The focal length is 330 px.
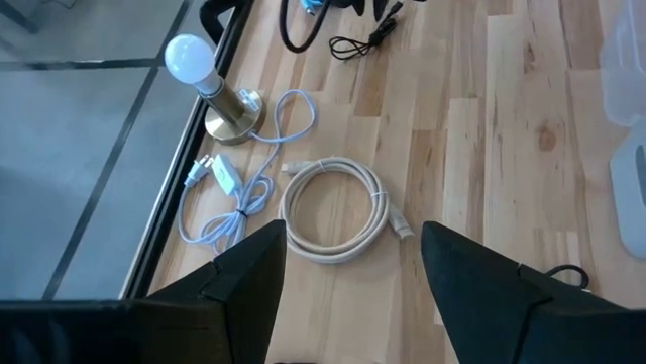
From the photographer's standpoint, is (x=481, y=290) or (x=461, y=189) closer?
(x=481, y=290)

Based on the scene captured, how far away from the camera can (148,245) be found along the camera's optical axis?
0.45 m

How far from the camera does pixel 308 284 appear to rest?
38.7 cm

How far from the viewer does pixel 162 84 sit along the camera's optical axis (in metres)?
1.98

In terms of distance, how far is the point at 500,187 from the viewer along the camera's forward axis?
0.37 metres

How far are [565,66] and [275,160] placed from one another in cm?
40.0

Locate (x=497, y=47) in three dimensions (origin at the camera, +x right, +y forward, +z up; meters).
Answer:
(0.239, 0.451, 0.192)

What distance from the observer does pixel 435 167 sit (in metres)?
0.40

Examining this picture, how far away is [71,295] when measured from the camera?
153.3 centimetres

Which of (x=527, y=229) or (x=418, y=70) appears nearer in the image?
(x=527, y=229)

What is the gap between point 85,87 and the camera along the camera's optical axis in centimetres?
218.2

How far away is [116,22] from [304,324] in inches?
113.83

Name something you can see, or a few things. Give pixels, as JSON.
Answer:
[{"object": "coiled white cable", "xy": [334, 211]}]

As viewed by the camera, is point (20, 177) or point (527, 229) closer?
point (527, 229)

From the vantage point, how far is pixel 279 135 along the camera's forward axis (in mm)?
480

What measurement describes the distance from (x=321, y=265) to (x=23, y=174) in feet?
8.02

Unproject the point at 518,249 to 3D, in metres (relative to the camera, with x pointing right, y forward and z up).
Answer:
(0.205, 0.344, -0.068)

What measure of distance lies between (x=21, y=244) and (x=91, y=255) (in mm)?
517
